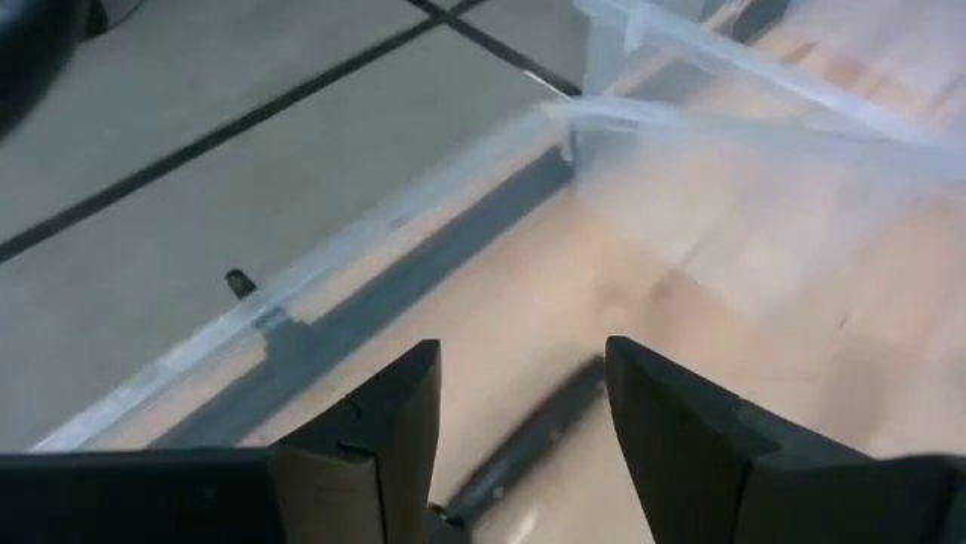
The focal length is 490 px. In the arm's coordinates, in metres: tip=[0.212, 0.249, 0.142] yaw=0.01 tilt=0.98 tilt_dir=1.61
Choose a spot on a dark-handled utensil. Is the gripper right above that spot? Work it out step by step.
Dark-handled utensil: pixel (519, 445)
Where the gripper would land: (521, 506)
Error right in the picture ≈ 0.000 m
Error up in the picture ≈ 0.029 m
Picture right, in the arm's axes = (cos(yaw), sin(yaw)) = (cos(0.01), sin(0.01)) = (1.000, 0.010)
Picture up, in the arm's axes = (-sin(yaw), cos(yaw)) = (-0.010, 1.000)
Move = error right * picture right + error up * picture up = 0.000 * (1.000, 0.010) + 0.029 * (-0.010, 1.000) = (0.000, 0.029) m
Target = tip + move = (0.212, 0.249) + (0.000, 0.029) = (0.212, 0.278) m
Distance to move = sqrt(0.000^2 + 0.029^2) = 0.029 m
Lined up (within 0.02 m)? 0.029 >= 0.02, so no
